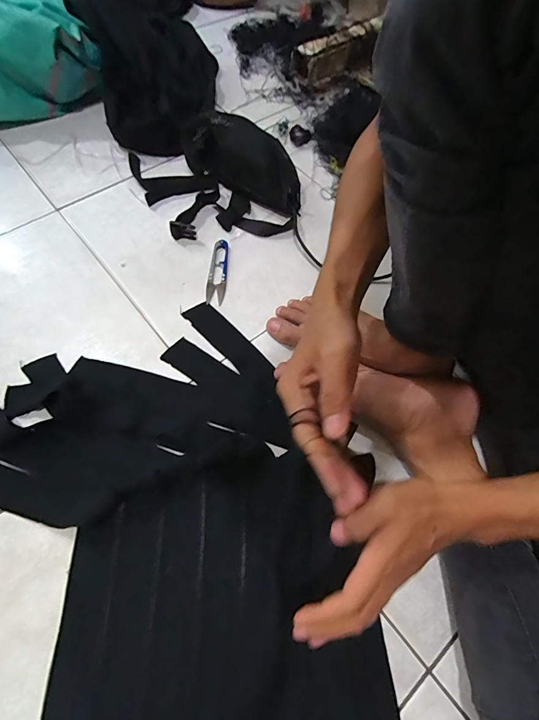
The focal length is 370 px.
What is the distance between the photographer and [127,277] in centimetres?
56.2

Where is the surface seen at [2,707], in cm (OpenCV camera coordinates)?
(-24.2, 31.4, 33.8)

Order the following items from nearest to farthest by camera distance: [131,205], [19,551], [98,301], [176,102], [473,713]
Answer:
[473,713] < [19,551] < [98,301] < [131,205] < [176,102]

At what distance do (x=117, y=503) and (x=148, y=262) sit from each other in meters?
0.35

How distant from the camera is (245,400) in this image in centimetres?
48.6

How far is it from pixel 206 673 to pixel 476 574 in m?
0.27

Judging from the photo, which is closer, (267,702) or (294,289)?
(267,702)

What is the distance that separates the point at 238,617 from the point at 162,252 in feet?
1.62

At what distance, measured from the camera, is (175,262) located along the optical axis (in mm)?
583

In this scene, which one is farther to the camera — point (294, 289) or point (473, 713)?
point (294, 289)

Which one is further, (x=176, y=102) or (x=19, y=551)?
(x=176, y=102)

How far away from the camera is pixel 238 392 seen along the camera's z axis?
49.3cm

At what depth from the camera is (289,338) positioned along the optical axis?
517 mm

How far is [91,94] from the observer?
0.73 m

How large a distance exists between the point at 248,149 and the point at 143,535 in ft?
1.92

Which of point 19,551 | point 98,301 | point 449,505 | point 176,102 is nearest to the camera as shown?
point 449,505

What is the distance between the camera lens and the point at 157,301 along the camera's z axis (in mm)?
546

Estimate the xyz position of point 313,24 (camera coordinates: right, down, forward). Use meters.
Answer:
(0.110, -0.840, 0.936)

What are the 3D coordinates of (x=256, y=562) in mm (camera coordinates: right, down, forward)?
(-13, 207, 384)

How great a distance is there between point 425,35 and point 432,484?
0.31 metres

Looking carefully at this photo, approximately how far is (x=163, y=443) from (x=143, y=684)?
0.732 feet

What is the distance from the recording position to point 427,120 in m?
0.21

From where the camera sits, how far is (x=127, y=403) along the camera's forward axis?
18.55 inches
